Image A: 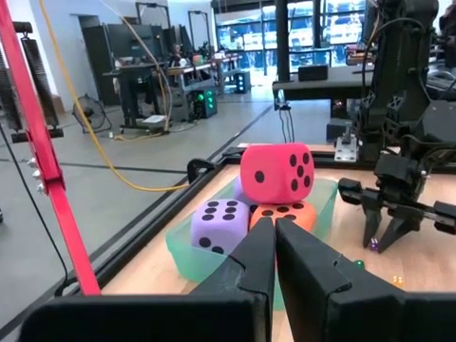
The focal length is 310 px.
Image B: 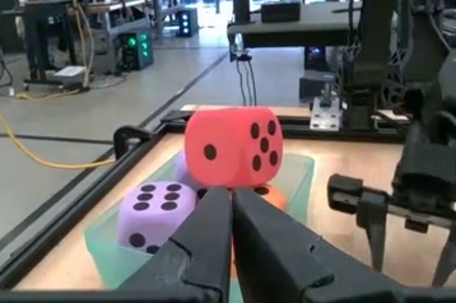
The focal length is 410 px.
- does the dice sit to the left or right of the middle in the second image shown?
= left
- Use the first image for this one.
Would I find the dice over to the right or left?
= right
